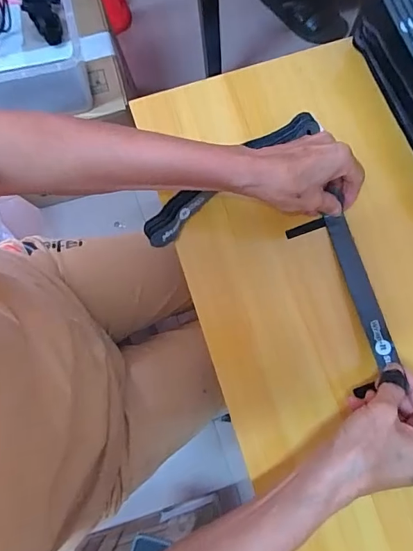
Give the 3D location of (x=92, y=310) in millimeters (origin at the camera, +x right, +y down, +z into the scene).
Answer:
(-126, 38, 484)

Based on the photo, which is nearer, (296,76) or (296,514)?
(296,514)

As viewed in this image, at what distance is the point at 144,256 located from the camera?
491 mm

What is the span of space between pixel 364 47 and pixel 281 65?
0.09 m

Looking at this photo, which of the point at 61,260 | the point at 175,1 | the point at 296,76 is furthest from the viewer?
the point at 175,1

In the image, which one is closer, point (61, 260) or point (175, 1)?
point (61, 260)

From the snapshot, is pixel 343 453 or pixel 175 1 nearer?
pixel 343 453

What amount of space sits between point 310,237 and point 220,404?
0.21 meters

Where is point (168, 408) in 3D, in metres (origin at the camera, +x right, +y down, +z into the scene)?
(-0.038, 0.143, 0.461)

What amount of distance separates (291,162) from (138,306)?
0.26 m

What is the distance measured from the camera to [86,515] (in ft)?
1.39

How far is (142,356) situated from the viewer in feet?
1.66

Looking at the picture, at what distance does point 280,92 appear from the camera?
436 millimetres

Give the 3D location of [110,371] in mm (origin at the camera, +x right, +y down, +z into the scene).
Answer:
(-98, 98, 449)

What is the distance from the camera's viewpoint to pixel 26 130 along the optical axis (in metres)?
0.30

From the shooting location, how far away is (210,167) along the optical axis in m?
0.31

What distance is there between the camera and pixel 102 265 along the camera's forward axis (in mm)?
491

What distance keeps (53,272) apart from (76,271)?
2.6 cm

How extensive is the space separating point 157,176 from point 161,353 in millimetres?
244

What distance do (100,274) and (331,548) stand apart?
35.8cm

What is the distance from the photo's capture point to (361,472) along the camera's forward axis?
0.918 ft

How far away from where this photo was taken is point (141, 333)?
0.57 m

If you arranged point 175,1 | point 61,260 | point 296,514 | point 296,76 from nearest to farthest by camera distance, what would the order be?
point 296,514 → point 296,76 → point 61,260 → point 175,1
